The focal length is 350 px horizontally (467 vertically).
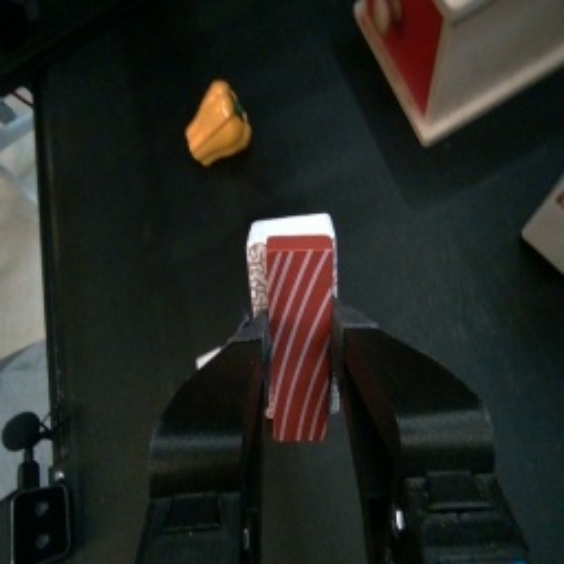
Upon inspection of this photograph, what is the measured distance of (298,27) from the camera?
1.247 feet

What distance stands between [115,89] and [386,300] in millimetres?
369

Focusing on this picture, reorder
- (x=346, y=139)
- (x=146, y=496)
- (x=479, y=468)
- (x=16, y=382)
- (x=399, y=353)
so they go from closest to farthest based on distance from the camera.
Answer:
1. (x=479, y=468)
2. (x=399, y=353)
3. (x=146, y=496)
4. (x=346, y=139)
5. (x=16, y=382)

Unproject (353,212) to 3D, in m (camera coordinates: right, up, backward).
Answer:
(0.064, 0.052, -0.311)

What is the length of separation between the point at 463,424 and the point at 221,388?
5.5cm

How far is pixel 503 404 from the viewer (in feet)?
0.82

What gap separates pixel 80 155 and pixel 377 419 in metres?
0.43

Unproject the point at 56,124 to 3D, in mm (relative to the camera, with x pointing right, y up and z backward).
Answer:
(-278, 153, -423)

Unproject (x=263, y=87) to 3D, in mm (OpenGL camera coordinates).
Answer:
(-20, 163, -369)

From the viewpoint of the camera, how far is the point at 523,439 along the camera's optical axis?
0.24 meters

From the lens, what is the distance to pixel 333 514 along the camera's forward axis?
0.837ft

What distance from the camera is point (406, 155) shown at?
12.37 inches

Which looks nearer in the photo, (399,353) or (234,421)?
(234,421)

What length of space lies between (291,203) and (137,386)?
0.19 meters

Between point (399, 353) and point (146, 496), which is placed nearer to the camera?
point (399, 353)

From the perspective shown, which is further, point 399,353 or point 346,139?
point 346,139

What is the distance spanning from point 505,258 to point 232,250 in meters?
0.23

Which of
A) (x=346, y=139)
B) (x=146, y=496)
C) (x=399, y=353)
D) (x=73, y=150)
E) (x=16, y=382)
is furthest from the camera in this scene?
(x=16, y=382)

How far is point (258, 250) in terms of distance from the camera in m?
0.13

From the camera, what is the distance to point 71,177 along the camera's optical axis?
1.296 ft

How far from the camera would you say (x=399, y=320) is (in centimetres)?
27.9

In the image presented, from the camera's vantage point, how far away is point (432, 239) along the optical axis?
0.951 feet

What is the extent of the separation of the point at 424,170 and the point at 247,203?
163 millimetres
